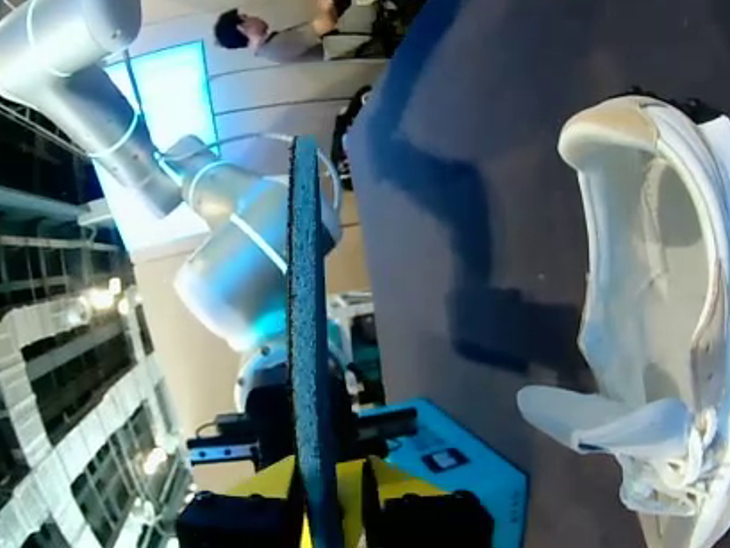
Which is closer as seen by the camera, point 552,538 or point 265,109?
point 552,538

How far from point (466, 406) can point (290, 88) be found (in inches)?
81.09

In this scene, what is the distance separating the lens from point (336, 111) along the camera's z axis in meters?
2.14

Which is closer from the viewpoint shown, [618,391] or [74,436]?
[618,391]

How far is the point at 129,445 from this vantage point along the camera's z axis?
5.22m

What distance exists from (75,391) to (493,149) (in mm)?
6310

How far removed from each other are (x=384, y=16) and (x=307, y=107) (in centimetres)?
73.1

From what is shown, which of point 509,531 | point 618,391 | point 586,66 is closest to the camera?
point 618,391

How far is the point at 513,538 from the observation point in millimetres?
382

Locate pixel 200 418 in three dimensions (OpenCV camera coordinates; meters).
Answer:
(-1.173, 1.023, 2.380)

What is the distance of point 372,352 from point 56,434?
4.91 m

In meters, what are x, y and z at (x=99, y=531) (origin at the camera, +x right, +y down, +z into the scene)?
(-3.944, 3.760, 3.591)

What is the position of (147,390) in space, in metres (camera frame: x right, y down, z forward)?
(-4.091, 2.119, 6.016)

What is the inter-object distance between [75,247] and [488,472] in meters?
6.84

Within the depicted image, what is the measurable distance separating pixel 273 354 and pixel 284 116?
206.9cm

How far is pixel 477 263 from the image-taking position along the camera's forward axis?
47.8 cm

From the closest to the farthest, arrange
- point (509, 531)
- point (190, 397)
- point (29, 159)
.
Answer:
1. point (509, 531)
2. point (190, 397)
3. point (29, 159)

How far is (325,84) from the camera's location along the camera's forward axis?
206.9 centimetres

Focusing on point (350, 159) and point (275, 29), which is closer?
point (350, 159)

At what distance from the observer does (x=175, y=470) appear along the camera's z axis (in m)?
5.98

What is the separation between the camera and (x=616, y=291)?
182 millimetres

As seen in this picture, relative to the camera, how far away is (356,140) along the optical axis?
0.92 m

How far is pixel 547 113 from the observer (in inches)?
11.75
